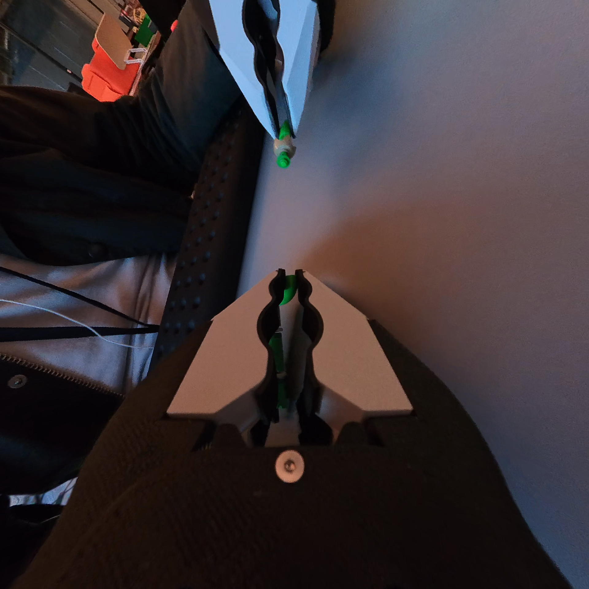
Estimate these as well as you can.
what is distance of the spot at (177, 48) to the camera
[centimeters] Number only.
25.8

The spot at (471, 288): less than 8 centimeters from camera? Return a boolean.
false

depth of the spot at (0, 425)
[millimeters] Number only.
213

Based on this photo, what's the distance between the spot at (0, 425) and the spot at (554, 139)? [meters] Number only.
0.414

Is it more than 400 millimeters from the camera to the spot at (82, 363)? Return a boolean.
false

